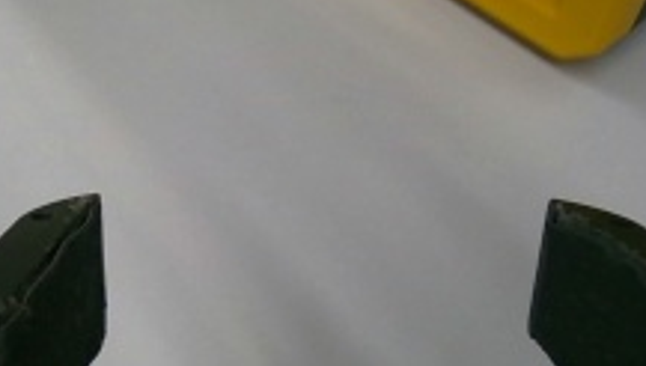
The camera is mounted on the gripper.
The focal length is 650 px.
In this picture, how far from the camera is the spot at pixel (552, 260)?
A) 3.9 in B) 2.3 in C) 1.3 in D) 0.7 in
A
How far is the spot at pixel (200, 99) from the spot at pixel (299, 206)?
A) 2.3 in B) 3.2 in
A
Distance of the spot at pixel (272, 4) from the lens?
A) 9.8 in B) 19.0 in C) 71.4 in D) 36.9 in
A
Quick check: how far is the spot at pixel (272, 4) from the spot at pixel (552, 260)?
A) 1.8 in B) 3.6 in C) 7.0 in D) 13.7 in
C
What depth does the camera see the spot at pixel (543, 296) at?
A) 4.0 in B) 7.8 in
A
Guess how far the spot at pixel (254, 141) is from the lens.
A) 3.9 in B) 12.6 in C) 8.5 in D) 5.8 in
C
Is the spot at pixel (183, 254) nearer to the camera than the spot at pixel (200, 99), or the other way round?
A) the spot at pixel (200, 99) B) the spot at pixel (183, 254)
B
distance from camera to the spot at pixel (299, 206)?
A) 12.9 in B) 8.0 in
B
